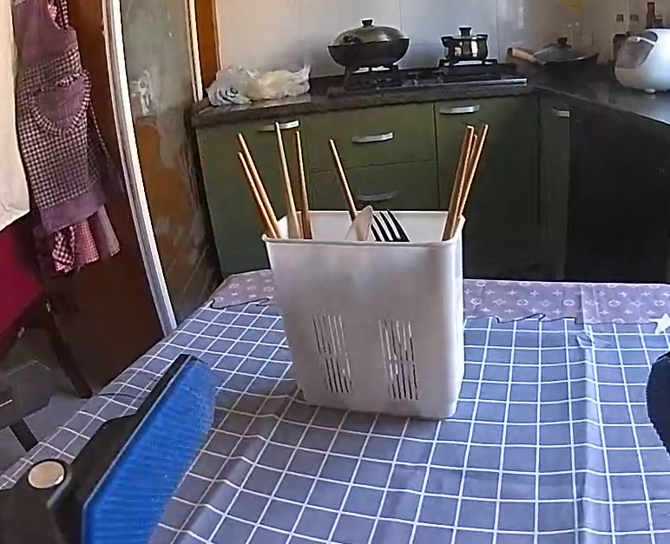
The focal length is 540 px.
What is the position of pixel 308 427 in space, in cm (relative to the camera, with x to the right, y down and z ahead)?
(-2.5, 13.0, 43.6)

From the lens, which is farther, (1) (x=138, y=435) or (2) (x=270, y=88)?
(2) (x=270, y=88)

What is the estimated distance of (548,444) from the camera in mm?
369

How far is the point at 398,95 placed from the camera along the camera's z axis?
1819 millimetres

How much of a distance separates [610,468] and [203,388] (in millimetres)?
332

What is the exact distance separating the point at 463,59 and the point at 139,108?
4.283 ft

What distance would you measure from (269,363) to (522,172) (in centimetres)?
167.3

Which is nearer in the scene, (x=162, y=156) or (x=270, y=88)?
(x=162, y=156)

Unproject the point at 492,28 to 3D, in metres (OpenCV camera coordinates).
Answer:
(0.703, -1.121, 2.200)

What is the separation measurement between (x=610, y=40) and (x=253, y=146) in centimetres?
155.5

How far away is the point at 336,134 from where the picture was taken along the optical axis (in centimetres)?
188.7

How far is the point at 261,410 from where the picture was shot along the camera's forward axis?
0.464 meters

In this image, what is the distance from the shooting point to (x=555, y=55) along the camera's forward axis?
6.115 feet

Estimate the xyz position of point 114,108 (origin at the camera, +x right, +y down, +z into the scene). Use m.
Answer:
(-0.591, -0.406, 1.276)

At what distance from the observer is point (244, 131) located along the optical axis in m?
1.882

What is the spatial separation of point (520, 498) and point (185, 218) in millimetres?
1659

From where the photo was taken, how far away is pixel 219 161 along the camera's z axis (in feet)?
6.341

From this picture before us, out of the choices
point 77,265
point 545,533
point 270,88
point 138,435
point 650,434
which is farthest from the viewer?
point 270,88

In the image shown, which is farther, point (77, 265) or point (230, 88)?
point (230, 88)

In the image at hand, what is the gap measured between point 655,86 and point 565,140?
36.7 centimetres

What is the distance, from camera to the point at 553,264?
6.427ft

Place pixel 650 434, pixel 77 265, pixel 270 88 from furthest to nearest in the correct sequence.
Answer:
pixel 270 88
pixel 77 265
pixel 650 434

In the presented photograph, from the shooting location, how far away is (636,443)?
0.345 metres
